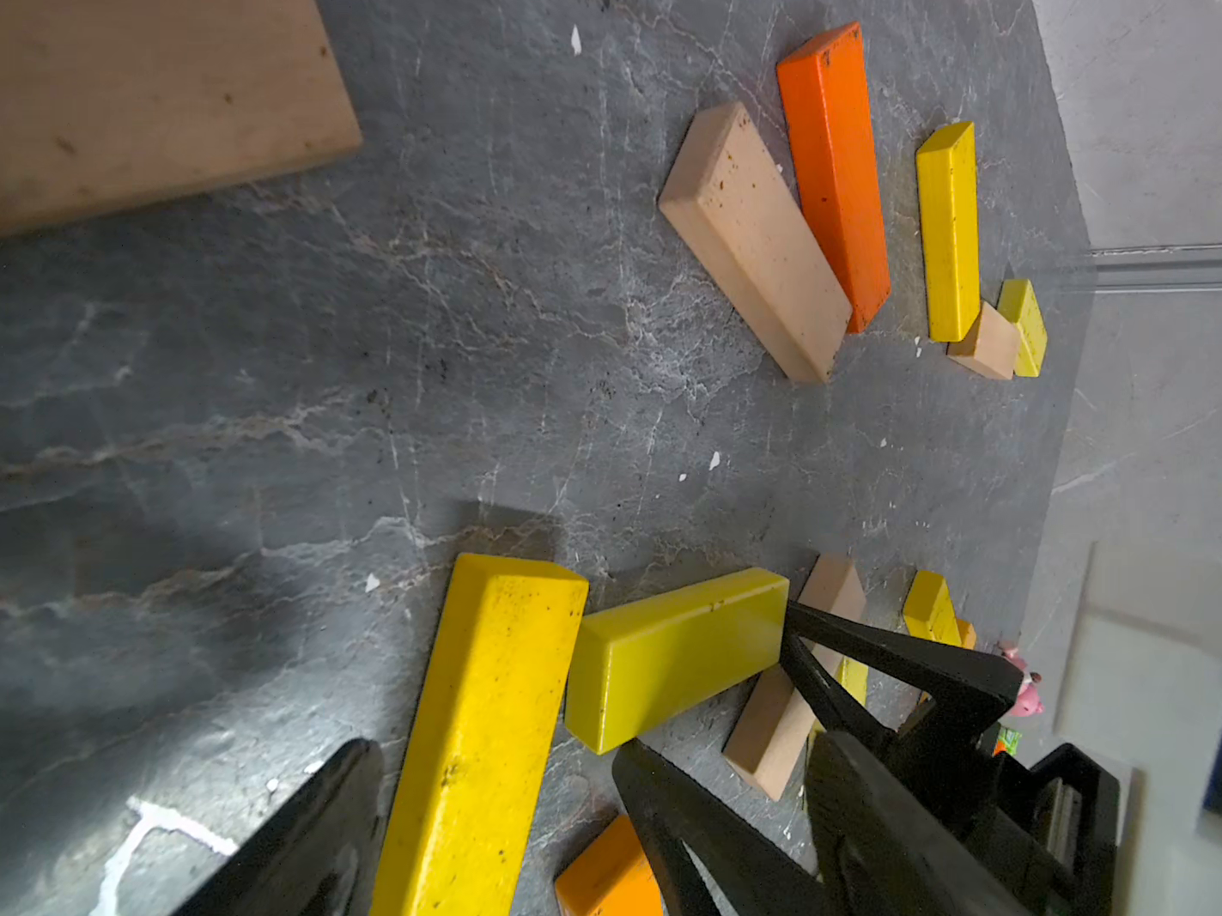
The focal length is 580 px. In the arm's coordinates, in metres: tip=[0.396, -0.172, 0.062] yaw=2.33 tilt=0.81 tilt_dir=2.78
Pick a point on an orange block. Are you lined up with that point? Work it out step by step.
Orange block: pixel (819, 74)
Spot straight below the gripper: (492, 701)
Offset right in the image ≈ 0.113 m
Offset up in the image ≈ 0.142 m
Image right, in the arm's axes = (cos(yaw), sin(yaw)) = (cos(2.33), sin(2.33)) = (-0.688, 0.725)
Image up, in the arm's axes = (-sin(yaw), cos(yaw)) = (-0.725, -0.688)
Move = offset right × image right + offset up × image up = 0.113 × (-0.688, 0.725) + 0.142 × (-0.725, -0.688) = (-0.181, -0.016) m
New position = tip + move = (0.396, -0.172) + (-0.181, -0.016) = (0.215, -0.188) m
Distance to move = √((-0.181)² + (-0.016)²) = 0.182 m
Lined up (within 0.02 m)? 0.182 ≥ 0.02, so no
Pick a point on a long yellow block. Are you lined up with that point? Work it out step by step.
Long yellow block: pixel (945, 160)
Spot straight below the gripper: (492, 701)
Offset right in the image ≈ 0.229 m
Offset up in the image ≈ 0.144 m
Image right, in the arm's axes = (cos(yaw), sin(yaw)) = (cos(2.33), sin(2.33)) = (-0.688, 0.725)
Image up, in the arm's axes = (-sin(yaw), cos(yaw)) = (-0.725, -0.688)
Move = offset right × image right + offset up × image up = 0.229 × (-0.688, 0.725) + 0.144 × (-0.725, -0.688) = (-0.262, 0.067) m
New position = tip + move = (0.396, -0.172) + (-0.262, 0.067) = (0.134, -0.105) m
Distance to move = √((-0.262)² + 0.067²) = 0.270 m
Lined up (within 0.02 m)? 0.270 ≥ 0.02, so no
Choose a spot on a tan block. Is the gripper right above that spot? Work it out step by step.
Tan block: pixel (728, 206)
Spot straight below the gripper: (492, 701)
Offset right in the image ≈ 0.071 m
Offset up in the image ≈ 0.101 m
Image right, in the arm's axes = (cos(yaw), sin(yaw)) = (cos(2.33), sin(2.33)) = (-0.688, 0.725)
Image up, in the arm's axes = (-sin(yaw), cos(yaw)) = (-0.725, -0.688)
Move = offset right × image right + offset up × image up = 0.071 × (-0.688, 0.725) + 0.101 × (-0.725, -0.688) = (-0.122, -0.018) m
New position = tip + move = (0.396, -0.172) + (-0.122, -0.018) = (0.274, -0.190) m
Distance to move = √((-0.122)² + (-0.018)²) = 0.123 m
Lined up (within 0.02 m)? 0.123 ≥ 0.02, so no
